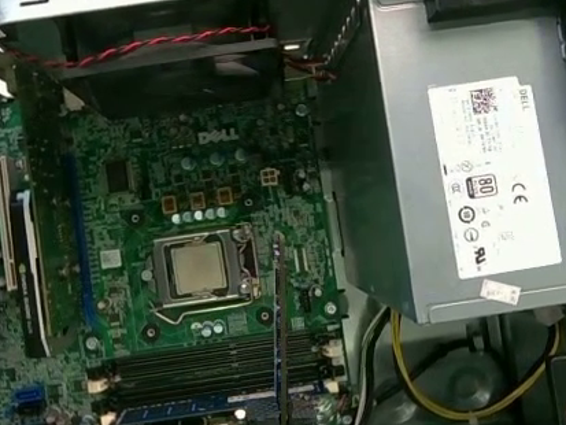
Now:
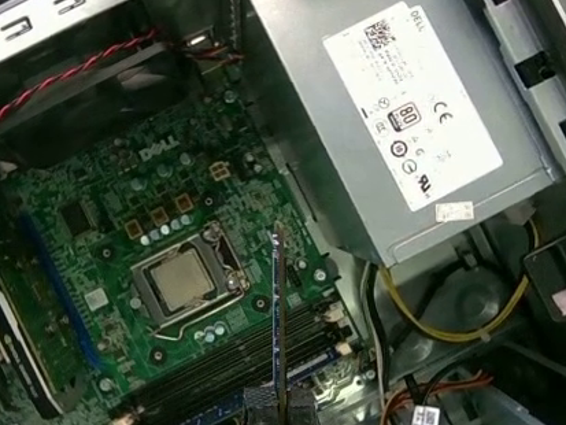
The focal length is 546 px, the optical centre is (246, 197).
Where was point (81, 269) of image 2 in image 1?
[106, 225]
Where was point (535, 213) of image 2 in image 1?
[562, 319]
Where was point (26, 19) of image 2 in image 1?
out of view
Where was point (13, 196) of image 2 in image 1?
[66, 135]
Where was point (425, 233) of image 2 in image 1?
[465, 303]
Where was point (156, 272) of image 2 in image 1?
[177, 252]
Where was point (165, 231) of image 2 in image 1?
[198, 216]
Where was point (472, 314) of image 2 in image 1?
[462, 395]
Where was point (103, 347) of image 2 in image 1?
[102, 307]
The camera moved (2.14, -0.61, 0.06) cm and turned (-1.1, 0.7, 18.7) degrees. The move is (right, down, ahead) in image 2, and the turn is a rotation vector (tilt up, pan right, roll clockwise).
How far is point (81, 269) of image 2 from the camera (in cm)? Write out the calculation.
Same point in image 1: (106, 225)
Lens distortion: small
With the camera's turn undone = (106, 225) rotated by (1.1, -0.7, -18.7) degrees = (114, 259)
Parallax in x = 114 − 81 = 33 px
Pixels from centre = 114 − 246 = -132 px
Depth = (focal length × move right − pixels from centre × move ahead) ÷ parallax = (546 × 2.14 − (-132) × 0.06) ÷ 33 = (1168.44 − (-7.92)) ÷ 33 = 1176.36 ÷ 33 = 35.6 cm
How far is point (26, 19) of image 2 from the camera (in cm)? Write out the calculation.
Same point in image 1: out of view, so can't triangulate
Depth by eye ≈ 20.3 cm
